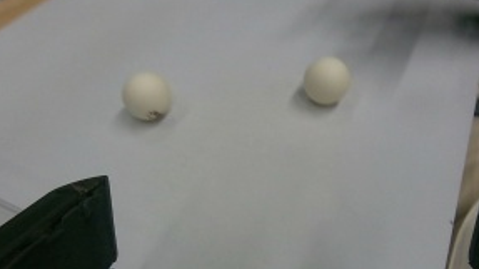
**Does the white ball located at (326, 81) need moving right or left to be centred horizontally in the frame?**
left

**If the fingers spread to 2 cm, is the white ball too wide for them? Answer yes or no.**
yes

